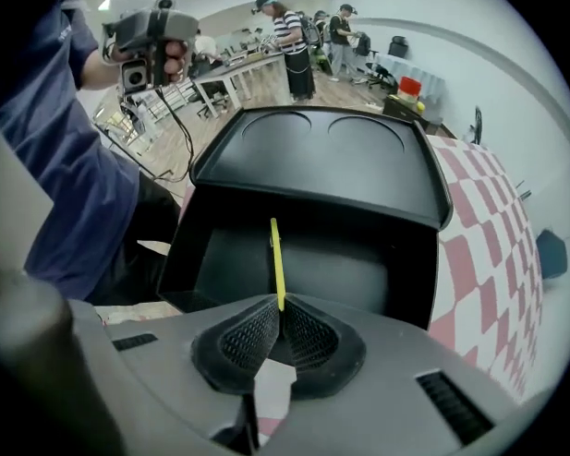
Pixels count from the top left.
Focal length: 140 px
Input: Could you work out the distance between the black box located at (301, 259) and pixel (330, 191) (centimeters)? Return JSON.
Output: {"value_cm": 7.7}
Input: Please verify whether the lens is less than 10 centimetres from the black box located at (301, 259). Return JSON.
Output: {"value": false}
Input: Verify: pixel (201, 113) has smaller depth from the camera than pixel (330, 191). Return JSON.
Output: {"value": false}
Input: the camera and pixel (272, 113) more than 8.1 centimetres apart? Return JSON.
Output: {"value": true}
Input: Please determine how far apart pixel (272, 113) and pixel (323, 276) are. Answer in centimeters. Return JSON.
Output: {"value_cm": 20.6}
Input: Of the two, pixel (222, 121) and pixel (361, 251), which is closest to the camera? Return JSON.
Output: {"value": "pixel (361, 251)"}
Input: Guess how far pixel (224, 289) is from the lens. Answer in centimeters. Return JSON.
Output: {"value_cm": 14.8}
Input: How far is pixel (323, 276) from me, looking through this camera (centimeters)? Return JSON.
Output: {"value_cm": 12.2}
